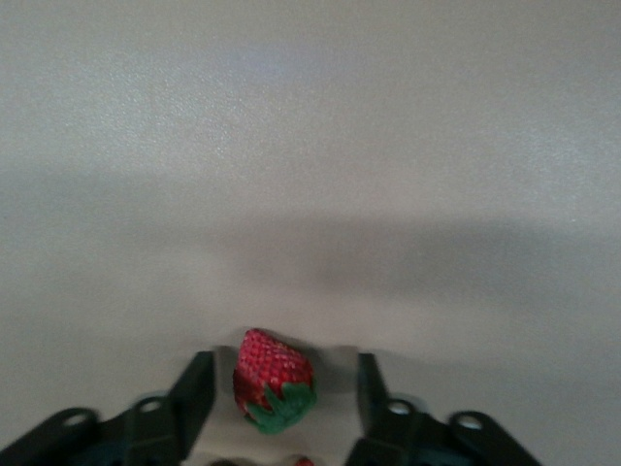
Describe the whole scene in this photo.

A red strawberry with a green leafy cap lies on a plain, pale greyish surface between two black gripper jaws. Soft shadows and faint glare cross the surface, and bits of something red and something dark peek in at the bottom edge.

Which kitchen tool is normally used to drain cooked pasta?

A colander

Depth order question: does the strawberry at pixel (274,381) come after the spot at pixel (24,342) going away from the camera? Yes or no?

no

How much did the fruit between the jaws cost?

The photo can't show what it cost, so I can't tell.

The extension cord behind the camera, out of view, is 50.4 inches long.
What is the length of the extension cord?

The extension cord is 50.4 inches long.

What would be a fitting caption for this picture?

A strawberry rests between the black jaws of a gripper.

